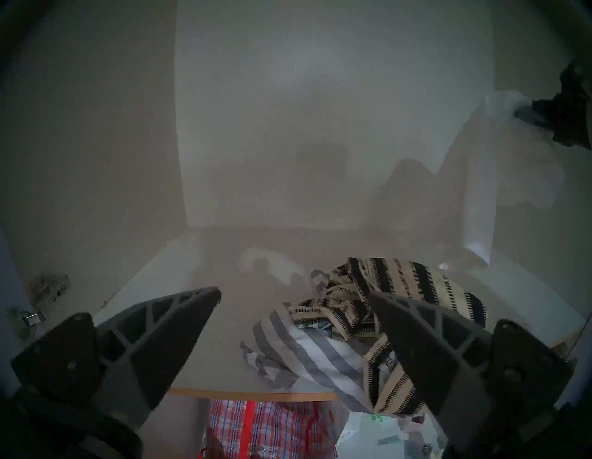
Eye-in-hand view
Point (x=155, y=54) closer than point (x=429, y=154)?
A) Yes
B) No
Answer: A
Point (x=409, y=151) is how far from the camera?
A) 52.7 inches
B) 110.3 inches
C) 25.2 inches
D) 12.1 inches
Answer: C
Camera-to-point (x=399, y=320) range?
A) 15.6 inches
B) 9.3 inches
C) 3.3 inches
D) 5.5 inches
Answer: C
Please tell me the depth of point (x=169, y=212) as seen from the camera.
A) 23.0 inches
B) 39.8 inches
C) 13.3 inches
D) 7.7 inches
Answer: A
For this image, determine the depth of point (x=338, y=276).
A) 14.6 inches
B) 31.1 inches
Answer: A
Camera distance of point (x=285, y=111)?
A) 36.8 inches
B) 23.4 inches
Answer: B
How far off is point (x=155, y=54) from point (x=285, y=111)?
A) 47.1 inches
B) 7.4 inches
C) 13.8 inches
D) 25.5 inches
Answer: C
Point (x=409, y=151) from point (x=338, y=276), distance?
A) 5.7 inches
B) 19.2 inches
C) 3.1 inches
D) 10.5 inches
Answer: B
